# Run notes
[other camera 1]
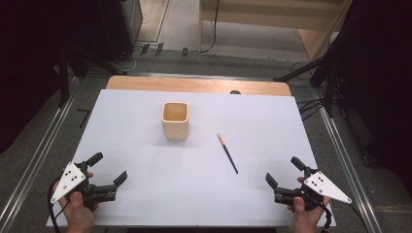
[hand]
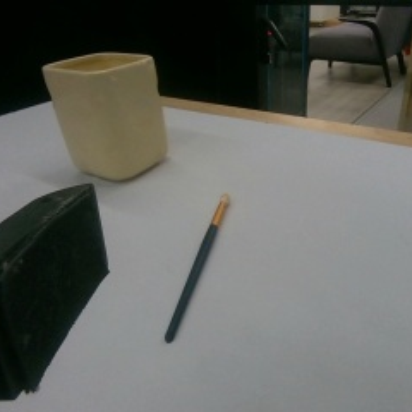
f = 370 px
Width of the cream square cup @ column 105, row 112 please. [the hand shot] about 10.0 cm
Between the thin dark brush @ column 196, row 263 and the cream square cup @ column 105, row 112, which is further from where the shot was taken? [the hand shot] the cream square cup
